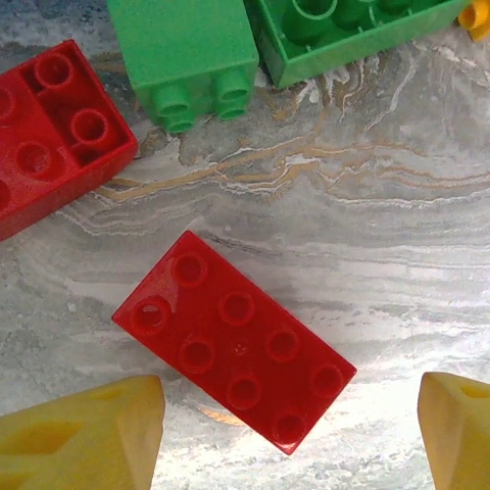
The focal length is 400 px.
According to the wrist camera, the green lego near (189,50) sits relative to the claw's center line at 7.3 cm up.
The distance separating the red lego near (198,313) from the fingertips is 3.1 cm.
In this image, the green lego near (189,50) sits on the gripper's left.
